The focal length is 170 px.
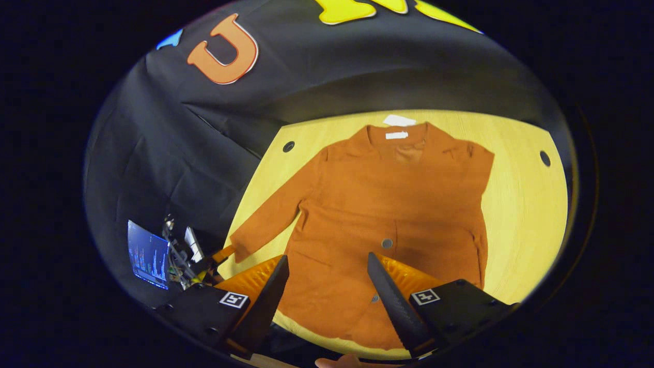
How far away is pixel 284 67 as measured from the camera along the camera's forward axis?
0.312 meters

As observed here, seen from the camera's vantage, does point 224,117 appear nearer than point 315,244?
No

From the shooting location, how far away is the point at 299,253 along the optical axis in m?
0.359

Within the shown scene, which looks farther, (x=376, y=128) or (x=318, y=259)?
(x=376, y=128)

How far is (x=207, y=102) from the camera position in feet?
1.579

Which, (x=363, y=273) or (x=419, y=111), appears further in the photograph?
(x=419, y=111)

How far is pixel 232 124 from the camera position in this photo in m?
0.658

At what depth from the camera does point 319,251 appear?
1.111ft

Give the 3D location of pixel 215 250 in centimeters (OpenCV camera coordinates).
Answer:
(-89.3, 59.4, 99.6)

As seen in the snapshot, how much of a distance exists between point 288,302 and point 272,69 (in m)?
0.672

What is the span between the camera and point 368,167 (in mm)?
372

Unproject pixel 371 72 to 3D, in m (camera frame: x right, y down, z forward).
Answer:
(0.104, -0.302, 0.298)

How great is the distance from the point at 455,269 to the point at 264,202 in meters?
0.542

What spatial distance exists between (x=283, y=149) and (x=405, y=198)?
0.486 metres

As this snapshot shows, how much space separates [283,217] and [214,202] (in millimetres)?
751

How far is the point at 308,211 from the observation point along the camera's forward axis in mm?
407

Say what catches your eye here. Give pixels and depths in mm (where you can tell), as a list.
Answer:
- orange button-front garment (389, 205): 300 mm
- wooden table (523, 205)

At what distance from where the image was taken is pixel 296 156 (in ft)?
1.814
